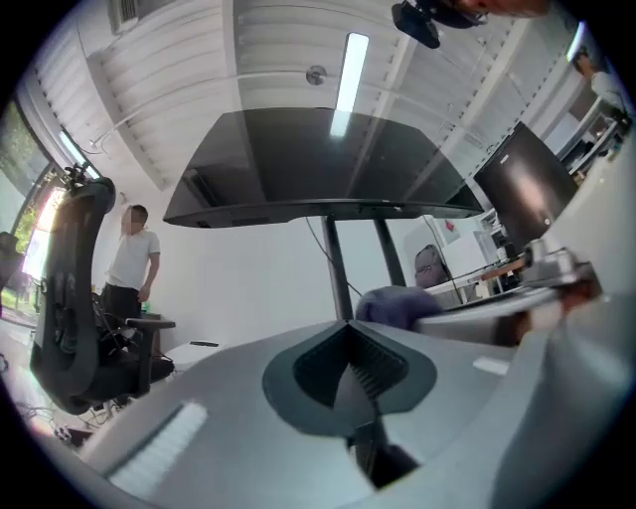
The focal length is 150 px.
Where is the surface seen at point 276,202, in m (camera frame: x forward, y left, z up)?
(0.336, 0.097, 0.117)

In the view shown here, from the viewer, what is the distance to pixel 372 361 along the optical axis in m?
0.075

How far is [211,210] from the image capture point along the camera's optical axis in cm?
31.4

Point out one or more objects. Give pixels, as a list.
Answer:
- cloth [394, 303]

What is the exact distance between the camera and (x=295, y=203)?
13.51 inches

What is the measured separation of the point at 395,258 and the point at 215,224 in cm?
55.6

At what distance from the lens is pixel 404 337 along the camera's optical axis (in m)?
0.070

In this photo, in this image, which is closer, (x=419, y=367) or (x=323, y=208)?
(x=419, y=367)

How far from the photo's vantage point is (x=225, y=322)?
107.9 centimetres

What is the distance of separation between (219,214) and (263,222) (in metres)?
0.115

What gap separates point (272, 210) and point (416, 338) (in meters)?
0.360

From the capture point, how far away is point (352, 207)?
381 mm

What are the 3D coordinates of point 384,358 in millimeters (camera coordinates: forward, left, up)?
(65, -34, -55)

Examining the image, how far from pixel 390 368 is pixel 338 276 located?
1.204 ft

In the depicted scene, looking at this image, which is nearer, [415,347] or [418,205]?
[415,347]

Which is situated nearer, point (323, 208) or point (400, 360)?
point (400, 360)

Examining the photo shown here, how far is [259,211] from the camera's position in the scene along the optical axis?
34.5 cm

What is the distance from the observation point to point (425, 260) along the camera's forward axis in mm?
954
